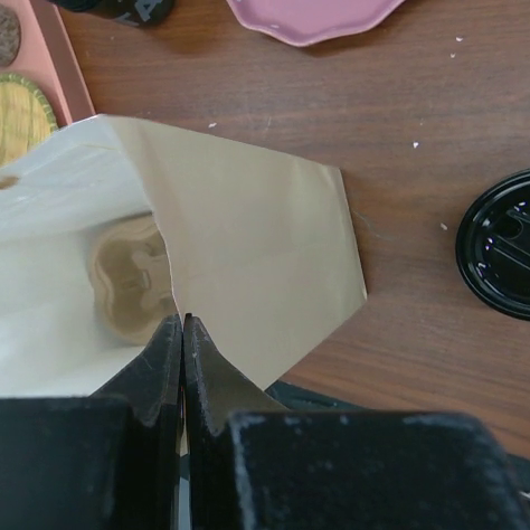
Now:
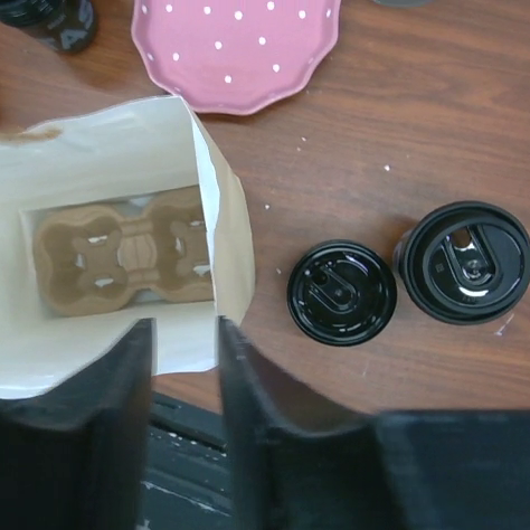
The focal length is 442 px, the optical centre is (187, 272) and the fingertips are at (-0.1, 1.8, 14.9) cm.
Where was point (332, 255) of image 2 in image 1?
[523, 192]
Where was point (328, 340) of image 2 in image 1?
[528, 313]
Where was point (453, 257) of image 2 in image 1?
out of view
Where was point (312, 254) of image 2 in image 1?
[489, 196]
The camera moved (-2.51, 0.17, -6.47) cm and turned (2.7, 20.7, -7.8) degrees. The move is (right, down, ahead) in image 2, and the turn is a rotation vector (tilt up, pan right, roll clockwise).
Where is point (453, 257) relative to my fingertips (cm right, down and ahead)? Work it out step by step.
Same point in image 1: out of view, so can't triangulate
Depth by eye: about 31.0 cm
Right of the camera: about 18.9 cm
Down from the camera: about -1.1 cm
Offset = (right, down, depth) - fingertips = (18.9, -1.1, 31.0) - (-0.1, 1.8, 14.9) = (19.0, -2.9, 16.1) cm
Is that point where the fingertips would close? no
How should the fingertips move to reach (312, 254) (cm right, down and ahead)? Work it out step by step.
Same point in image 1: (489, 196)
Lens distortion: too large to triangulate
Depth by eye: about 37.8 cm
Right of the camera = (x - centre x) * depth / focal length = (312 - 187) * 37.8 / 442 = 10.7 cm
Down from the camera = (y - centre y) * depth / focal length = (254 - 272) * 37.8 / 442 = -1.5 cm
Offset = (right, down, depth) - fingertips = (10.7, -1.5, 37.8) - (-0.1, 1.8, 14.9) = (10.8, -3.3, 22.9) cm
Is that point where the fingertips would close? no
